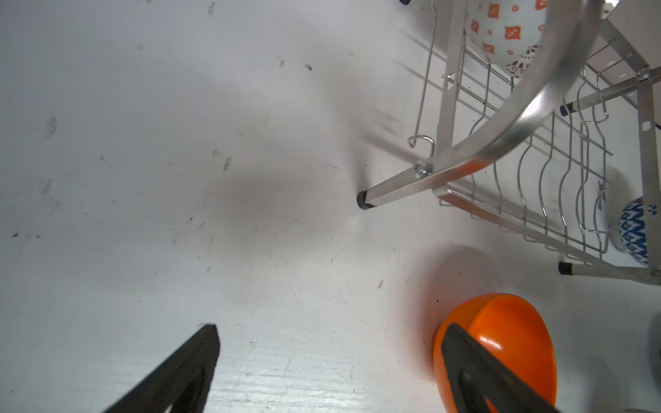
1. How much further from the camera does point (x=63, y=381) appear to be than point (x=556, y=25)?
1: 77 mm 2: 44 mm 3: 26 mm
2
2. Need to know if point (x=284, y=28) is further from the camera than point (x=572, y=146).
1: Yes 2: No
2
3. How far off is point (x=543, y=267) from whoever took this picture?
1: 65 mm 2: 139 mm 3: 636 mm 4: 298 mm
4
4. From this vantage point, how far off is point (x=378, y=209)?
1: 454 mm 2: 217 mm
2
5. i need the depth for point (x=387, y=373)
1: 104 mm 2: 200 mm 3: 54 mm 4: 28 mm
2
